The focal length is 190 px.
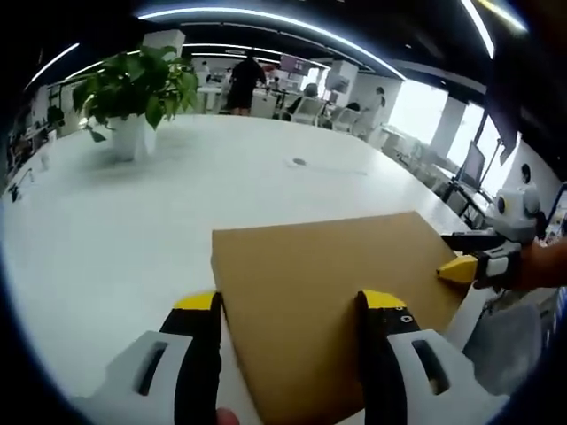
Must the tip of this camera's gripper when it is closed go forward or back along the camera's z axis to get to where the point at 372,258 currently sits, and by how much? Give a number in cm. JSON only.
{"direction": "forward", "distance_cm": 2.5}

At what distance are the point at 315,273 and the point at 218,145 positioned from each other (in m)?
0.505

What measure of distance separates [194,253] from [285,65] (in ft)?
11.306

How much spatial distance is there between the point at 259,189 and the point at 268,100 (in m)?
2.898

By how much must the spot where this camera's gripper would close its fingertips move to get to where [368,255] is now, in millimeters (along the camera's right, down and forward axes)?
(71, -11, 27)

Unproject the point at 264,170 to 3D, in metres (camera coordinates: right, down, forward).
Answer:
(-0.063, -0.096, 0.437)

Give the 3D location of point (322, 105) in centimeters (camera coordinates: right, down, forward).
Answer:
(47.3, -158.4, 248.5)

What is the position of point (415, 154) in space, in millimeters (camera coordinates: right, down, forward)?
(3046, -1375, 3700)

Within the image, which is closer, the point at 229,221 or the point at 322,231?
the point at 322,231

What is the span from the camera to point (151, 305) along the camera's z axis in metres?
0.143

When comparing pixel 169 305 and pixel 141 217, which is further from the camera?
pixel 141 217

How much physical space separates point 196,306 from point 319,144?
0.753m

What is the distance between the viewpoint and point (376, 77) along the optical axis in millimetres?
4594

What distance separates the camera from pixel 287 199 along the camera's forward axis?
0.360 metres

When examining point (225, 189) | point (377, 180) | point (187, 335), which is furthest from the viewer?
point (377, 180)

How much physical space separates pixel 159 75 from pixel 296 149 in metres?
0.490

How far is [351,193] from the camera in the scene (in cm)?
45.0

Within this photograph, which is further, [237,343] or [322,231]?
[322,231]

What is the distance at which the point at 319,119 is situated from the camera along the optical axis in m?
2.985

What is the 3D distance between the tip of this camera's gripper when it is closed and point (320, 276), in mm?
24

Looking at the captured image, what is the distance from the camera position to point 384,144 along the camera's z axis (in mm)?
4255

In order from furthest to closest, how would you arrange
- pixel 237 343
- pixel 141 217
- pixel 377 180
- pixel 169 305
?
pixel 377 180 > pixel 141 217 > pixel 169 305 > pixel 237 343

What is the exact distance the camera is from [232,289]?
105 mm

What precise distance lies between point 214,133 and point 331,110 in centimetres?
312.2

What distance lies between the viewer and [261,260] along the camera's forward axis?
0.126m

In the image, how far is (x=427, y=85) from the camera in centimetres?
323.1

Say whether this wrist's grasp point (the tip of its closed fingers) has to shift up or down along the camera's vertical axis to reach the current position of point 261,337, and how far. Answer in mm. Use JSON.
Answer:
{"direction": "down", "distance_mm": 23}
